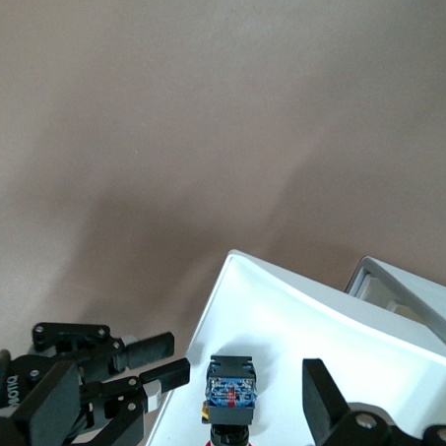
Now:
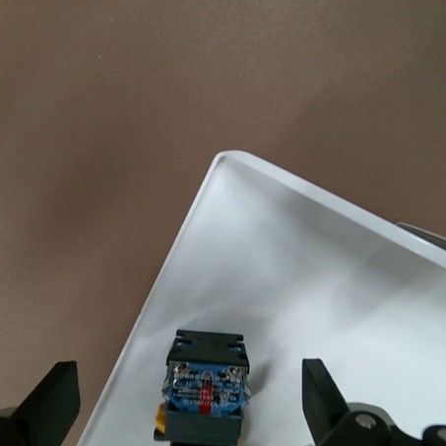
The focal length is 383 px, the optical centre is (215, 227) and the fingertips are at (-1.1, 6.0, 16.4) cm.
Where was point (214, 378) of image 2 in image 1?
[235, 385]
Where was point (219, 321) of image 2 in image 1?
[236, 348]
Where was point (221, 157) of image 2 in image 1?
[231, 256]
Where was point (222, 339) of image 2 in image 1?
[238, 360]
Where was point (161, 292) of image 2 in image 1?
[200, 335]
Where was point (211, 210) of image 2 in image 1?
[227, 285]
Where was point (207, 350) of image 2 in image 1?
[230, 369]
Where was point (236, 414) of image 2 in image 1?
[250, 406]
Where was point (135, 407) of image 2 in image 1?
[187, 404]
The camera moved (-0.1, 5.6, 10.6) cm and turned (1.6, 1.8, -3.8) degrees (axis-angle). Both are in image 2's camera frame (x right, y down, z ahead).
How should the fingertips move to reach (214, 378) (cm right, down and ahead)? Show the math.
Match in image 1: (235, 385)
Lens distortion: small
With the camera's turn undone = (235, 385) rotated by (-1.6, -1.8, 3.8) degrees = (212, 398)
Shift in y = 398 - 378 = 20 px
Pixels from centre = 398 - 227 = 171 px
Depth = (focal length * move down - pixels from centre * move ahead) / shift = (383 * 5.6 - 171 * 10.6) / 20 = (2144.8 - 1812.6) / 20 = 332.2 / 20 = 16.6 cm
Right of the camera = (x - centre x) * depth / focal length = (214 - 215) * 16.6 / 383 = 0.0 cm
Down from the camera = (y - centre y) * depth / focal length = (378 - 227) * 16.6 / 383 = 6.5 cm
From the fingertips = (right, down, depth) - fingertips = (0.0, 6.5, 16.6) - (-1.1, 6.0, 16.4) = (1.1, 0.5, 0.2) cm
Between the fingers? yes
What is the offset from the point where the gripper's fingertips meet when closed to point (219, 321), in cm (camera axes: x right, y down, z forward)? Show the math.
Match in image 1: (236, 348)
Lens distortion: small
With the camera's turn undone = (236, 348) rotated by (-1.6, -1.8, 3.8) degrees = (216, 360)
Shift in y = 360 - 321 = 39 px
Pixels from centre = 360 - 227 = 133 px
Depth = (focal length * move down - pixels from centre * move ahead) / shift = (383 * 5.6 - 133 * 10.6) / 39 = (2144.8 - 1409.8) / 39 = 735 / 39 = 18.8 cm
Right of the camera = (x - centre x) * depth / focal length = (219 - 215) * 18.8 / 383 = 0.2 cm
Down from the camera = (y - centre y) * depth / focal length = (321 - 227) * 18.8 / 383 = 4.6 cm
From the fingertips = (right, down, depth) - fingertips = (0.2, 4.6, 18.8) - (-1.1, 6.0, 16.4) = (1.3, -1.4, 2.4) cm
Between the fingers? no
